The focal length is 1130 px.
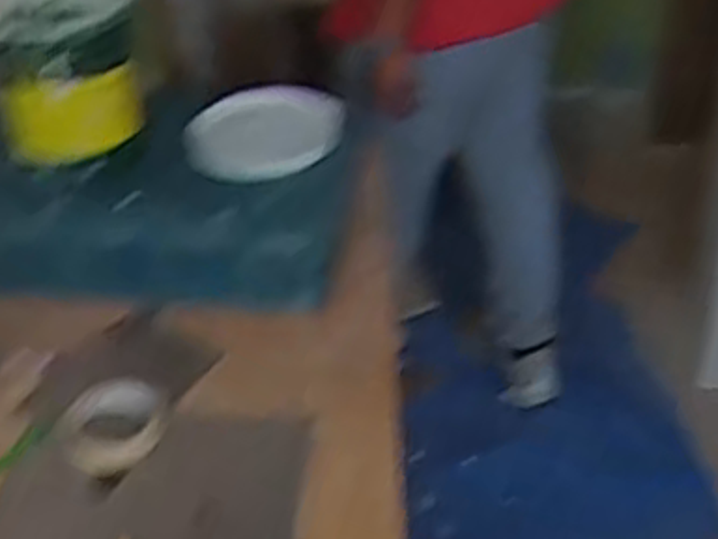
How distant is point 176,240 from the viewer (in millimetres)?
1327

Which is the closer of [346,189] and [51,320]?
[51,320]

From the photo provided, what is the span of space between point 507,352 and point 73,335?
985 millimetres

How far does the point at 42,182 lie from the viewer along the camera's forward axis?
4.292 ft

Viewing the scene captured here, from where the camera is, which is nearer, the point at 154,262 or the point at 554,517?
the point at 154,262

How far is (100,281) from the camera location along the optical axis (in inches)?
52.85

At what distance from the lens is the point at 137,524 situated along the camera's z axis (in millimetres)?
1121

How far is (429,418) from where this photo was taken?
210.0 centimetres

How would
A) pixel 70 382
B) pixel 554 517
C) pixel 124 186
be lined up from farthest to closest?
pixel 554 517 > pixel 124 186 > pixel 70 382

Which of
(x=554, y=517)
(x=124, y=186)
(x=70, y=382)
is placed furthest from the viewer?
(x=554, y=517)

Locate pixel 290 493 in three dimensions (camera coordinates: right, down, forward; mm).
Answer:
(-69, 227, 1155)

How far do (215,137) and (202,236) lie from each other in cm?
16.0

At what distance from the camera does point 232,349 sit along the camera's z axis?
127.0 cm

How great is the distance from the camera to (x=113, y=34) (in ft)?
4.165

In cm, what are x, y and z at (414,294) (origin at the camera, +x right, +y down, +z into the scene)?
(11.3, 5.1, 229.7)

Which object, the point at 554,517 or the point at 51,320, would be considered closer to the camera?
the point at 51,320

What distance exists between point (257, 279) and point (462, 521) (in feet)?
2.379

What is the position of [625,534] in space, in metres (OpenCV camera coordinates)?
(0.435, 0.433, 1.828)

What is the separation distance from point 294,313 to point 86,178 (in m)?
0.285

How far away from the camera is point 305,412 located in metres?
1.221

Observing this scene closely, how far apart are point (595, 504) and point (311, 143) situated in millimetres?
839

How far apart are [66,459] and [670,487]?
112.7 centimetres

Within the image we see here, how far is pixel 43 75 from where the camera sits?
1280mm
